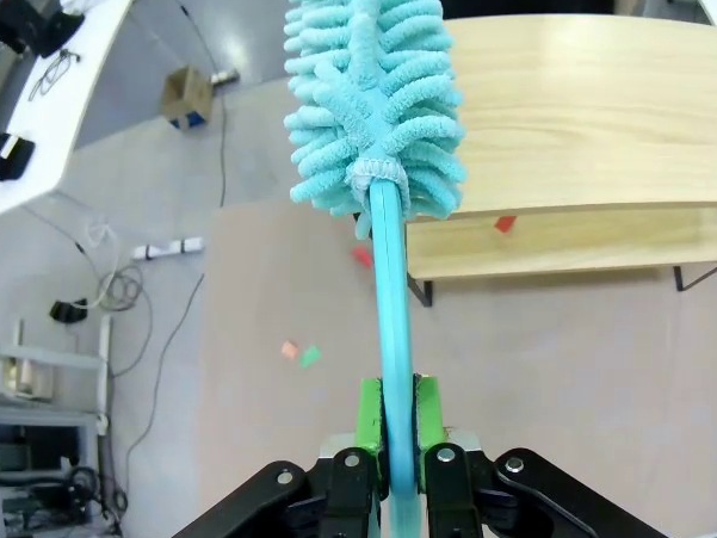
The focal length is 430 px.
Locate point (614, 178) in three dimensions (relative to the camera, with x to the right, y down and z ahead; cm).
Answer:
(18.7, -6.8, 27.4)

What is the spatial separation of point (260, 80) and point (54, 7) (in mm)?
1127

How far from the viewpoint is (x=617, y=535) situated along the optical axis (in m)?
0.066

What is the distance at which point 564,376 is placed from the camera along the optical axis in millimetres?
553

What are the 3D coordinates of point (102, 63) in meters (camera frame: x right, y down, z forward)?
(-0.849, -0.680, 1.141)

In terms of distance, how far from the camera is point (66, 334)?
2.035 meters

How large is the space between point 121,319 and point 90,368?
0.295m

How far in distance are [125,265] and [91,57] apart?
112.7cm

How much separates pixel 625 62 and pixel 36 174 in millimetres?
1472

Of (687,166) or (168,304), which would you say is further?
(168,304)

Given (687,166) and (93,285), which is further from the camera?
(93,285)

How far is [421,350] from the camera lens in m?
0.621

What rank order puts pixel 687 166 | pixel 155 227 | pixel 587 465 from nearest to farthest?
pixel 687 166, pixel 587 465, pixel 155 227

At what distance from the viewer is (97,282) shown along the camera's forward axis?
2042 millimetres

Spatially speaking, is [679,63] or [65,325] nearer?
[679,63]

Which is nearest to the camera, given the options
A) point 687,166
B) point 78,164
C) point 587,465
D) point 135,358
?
point 687,166

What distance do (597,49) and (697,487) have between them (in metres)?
0.615

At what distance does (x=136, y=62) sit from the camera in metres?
2.023

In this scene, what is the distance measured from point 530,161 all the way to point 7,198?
155.4cm

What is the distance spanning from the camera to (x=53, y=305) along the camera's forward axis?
6.880 ft

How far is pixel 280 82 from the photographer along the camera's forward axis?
2.009 m

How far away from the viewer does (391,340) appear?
12.6 centimetres

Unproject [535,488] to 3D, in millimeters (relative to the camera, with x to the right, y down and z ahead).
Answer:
(41, 51, 87)
